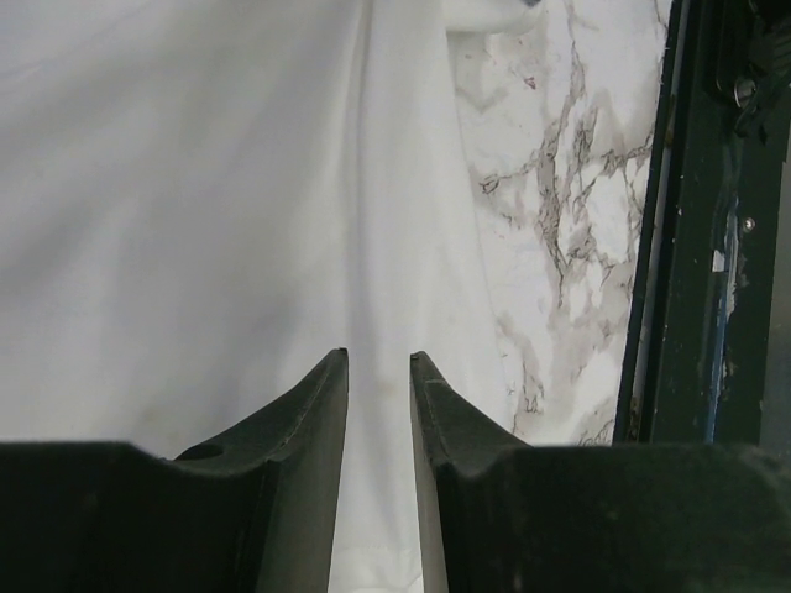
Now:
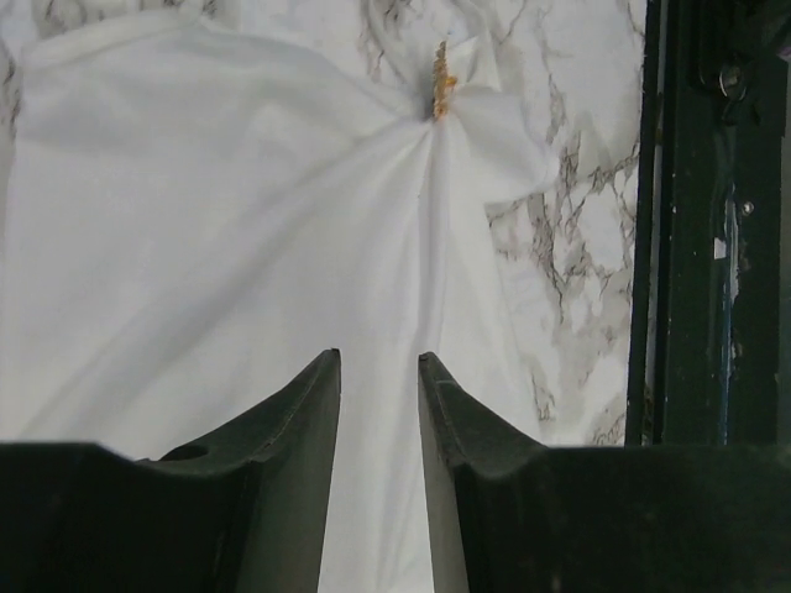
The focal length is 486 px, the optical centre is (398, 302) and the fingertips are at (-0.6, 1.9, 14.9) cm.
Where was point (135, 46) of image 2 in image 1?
out of view
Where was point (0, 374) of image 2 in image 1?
out of view
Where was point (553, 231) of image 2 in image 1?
[560, 206]
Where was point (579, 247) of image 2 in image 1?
[584, 229]
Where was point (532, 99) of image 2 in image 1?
[553, 63]
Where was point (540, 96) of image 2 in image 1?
[562, 62]
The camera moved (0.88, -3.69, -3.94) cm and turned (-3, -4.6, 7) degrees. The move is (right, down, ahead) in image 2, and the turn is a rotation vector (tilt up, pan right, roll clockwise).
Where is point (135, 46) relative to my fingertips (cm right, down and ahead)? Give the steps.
In image 1: out of view, so can't triangulate
Depth ≈ 21.6 cm
Right of the camera ≈ -11.9 cm
Down from the camera ≈ -11.6 cm
From the fingertips = (right, down, depth) - fingertips = (-11.9, -11.6, 21.6) - (-0.6, 1.9, 14.9) = (-11.3, -13.5, 6.7) cm
Between the fingers? no
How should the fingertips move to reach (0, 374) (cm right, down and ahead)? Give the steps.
In image 1: out of view, so can't triangulate
Depth ≈ 19.3 cm
Right of the camera ≈ -16.1 cm
Down from the camera ≈ 2.9 cm
From the fingertips = (right, down, depth) - fingertips = (-16.1, 2.9, 19.3) - (-0.6, 1.9, 14.9) = (-15.5, 1.0, 4.4) cm
Between the fingers? no
